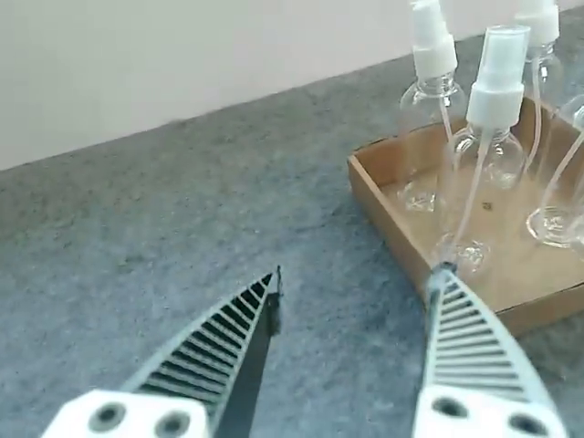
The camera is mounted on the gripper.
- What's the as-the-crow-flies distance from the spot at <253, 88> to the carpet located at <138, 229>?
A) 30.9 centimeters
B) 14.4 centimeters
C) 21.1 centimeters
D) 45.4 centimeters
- C)
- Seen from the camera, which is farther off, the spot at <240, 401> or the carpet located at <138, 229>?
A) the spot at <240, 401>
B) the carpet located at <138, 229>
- B)
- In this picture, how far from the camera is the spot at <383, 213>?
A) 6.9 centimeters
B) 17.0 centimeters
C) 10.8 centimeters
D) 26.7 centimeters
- D)
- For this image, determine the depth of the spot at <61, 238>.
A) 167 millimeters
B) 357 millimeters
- B)
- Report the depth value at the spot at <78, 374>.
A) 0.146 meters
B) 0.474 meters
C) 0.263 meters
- C)
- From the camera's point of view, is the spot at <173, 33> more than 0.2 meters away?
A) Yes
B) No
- A)
